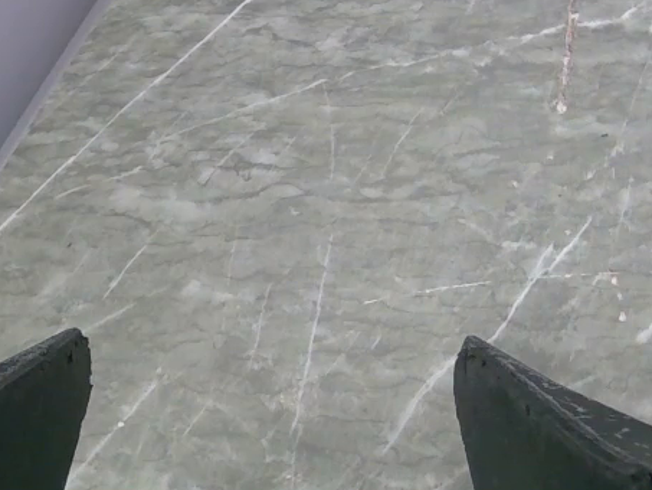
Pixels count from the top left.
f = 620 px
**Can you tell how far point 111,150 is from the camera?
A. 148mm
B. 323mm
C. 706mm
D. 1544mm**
B. 323mm

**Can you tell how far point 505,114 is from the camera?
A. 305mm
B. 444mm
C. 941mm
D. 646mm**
A. 305mm

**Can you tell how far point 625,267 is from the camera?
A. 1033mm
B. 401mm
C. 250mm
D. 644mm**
C. 250mm

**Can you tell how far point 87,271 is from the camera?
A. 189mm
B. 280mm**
B. 280mm

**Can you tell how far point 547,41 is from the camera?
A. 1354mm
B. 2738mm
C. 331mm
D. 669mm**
C. 331mm

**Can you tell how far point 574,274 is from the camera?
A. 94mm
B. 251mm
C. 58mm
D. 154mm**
B. 251mm

